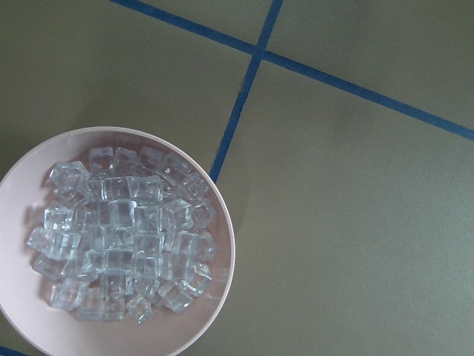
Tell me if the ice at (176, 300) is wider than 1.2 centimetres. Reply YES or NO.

YES

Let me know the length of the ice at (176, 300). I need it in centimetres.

about 3.2 centimetres

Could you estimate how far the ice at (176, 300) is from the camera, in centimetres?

about 32.7 centimetres

